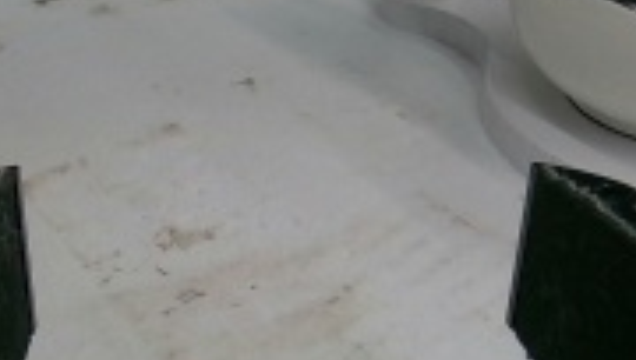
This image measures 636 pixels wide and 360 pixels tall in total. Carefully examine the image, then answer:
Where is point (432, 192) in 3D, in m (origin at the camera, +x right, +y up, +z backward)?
(0.042, -0.005, -0.297)

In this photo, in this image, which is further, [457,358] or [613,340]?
[457,358]

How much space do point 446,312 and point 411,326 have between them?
1.3 centimetres

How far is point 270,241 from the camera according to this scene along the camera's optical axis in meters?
0.270

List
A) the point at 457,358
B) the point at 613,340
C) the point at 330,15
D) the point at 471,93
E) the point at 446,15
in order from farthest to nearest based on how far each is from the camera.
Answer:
the point at 330,15
the point at 446,15
the point at 471,93
the point at 457,358
the point at 613,340

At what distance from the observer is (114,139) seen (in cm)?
32.4

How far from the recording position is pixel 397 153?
317mm

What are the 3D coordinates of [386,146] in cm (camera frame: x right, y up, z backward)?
(2.7, 1.3, -32.2)

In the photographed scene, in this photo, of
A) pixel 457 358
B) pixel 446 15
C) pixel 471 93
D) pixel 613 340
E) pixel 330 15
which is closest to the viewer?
pixel 613 340

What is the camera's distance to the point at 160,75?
14.64 inches

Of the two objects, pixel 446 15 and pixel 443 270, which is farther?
pixel 446 15

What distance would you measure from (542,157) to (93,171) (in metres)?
0.172

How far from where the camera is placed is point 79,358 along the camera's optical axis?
22.3cm

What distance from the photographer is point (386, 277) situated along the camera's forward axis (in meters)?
0.257

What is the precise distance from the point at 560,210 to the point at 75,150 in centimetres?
24.9

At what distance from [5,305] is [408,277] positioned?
0.175 m

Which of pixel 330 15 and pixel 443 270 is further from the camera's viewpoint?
pixel 330 15

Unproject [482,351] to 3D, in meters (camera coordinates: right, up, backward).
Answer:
(0.048, -0.051, -0.231)

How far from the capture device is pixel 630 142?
30.0cm

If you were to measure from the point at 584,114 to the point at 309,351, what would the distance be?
0.156 meters

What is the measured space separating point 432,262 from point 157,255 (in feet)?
0.308

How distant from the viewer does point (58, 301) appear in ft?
0.797

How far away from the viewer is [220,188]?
0.296m
